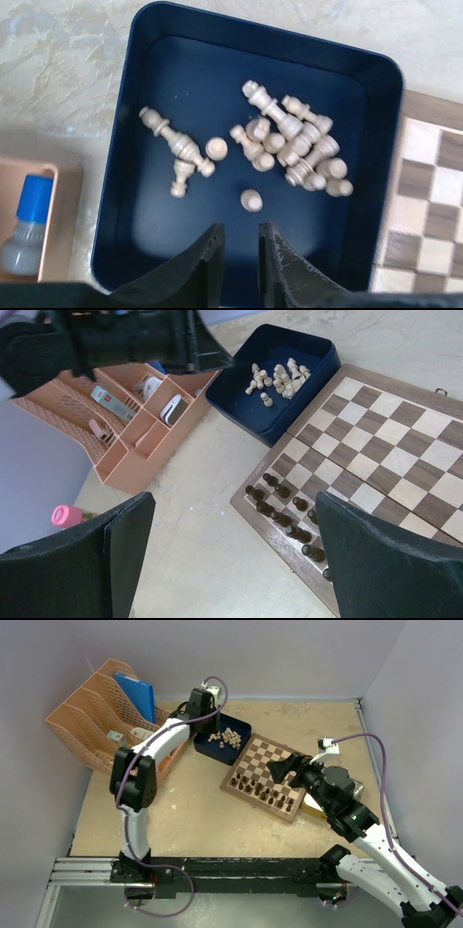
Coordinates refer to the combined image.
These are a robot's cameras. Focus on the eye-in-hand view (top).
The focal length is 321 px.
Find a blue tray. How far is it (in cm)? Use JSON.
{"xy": [389, 150], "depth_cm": 22.4}
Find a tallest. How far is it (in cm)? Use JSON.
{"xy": [270, 107], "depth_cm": 24.5}
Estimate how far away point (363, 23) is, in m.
0.27
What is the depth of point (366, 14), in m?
0.27
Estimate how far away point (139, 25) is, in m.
0.20
